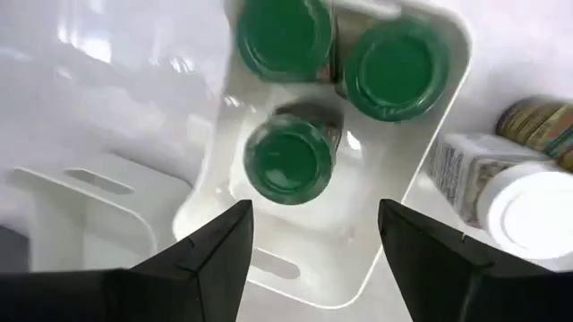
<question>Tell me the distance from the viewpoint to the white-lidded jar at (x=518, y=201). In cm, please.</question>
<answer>approximately 13.3 centimetres</answer>
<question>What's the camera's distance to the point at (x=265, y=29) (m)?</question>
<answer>approximately 0.129 metres</answer>
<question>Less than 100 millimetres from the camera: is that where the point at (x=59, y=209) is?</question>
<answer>nope</answer>
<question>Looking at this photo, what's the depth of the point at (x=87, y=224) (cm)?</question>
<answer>approximately 32.4 centimetres</answer>
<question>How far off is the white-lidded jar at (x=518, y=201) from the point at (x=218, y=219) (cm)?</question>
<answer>approximately 13.5 centimetres</answer>
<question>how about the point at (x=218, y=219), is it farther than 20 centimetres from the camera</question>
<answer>nope</answer>
